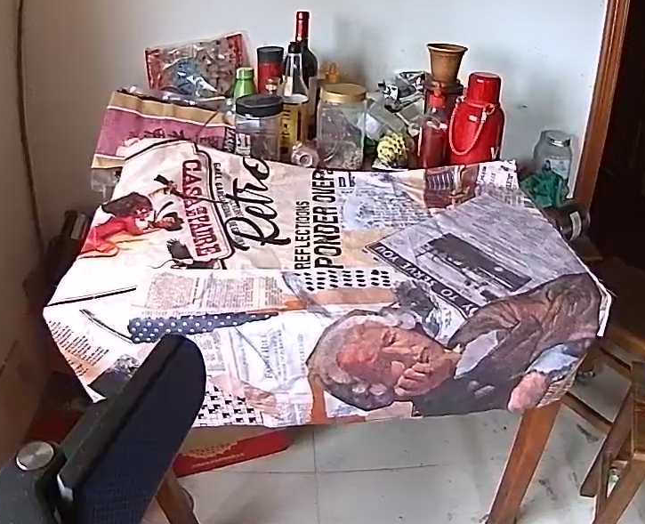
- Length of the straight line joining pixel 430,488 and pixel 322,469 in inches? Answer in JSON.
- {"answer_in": 10.6}
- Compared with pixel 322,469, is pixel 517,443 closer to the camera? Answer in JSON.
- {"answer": true}
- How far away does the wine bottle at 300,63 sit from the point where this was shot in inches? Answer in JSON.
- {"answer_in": 41.6}
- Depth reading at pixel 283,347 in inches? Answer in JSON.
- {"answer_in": 27.7}
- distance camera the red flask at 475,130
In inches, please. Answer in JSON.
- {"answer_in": 38.7}
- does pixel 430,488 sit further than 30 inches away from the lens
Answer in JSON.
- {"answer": true}
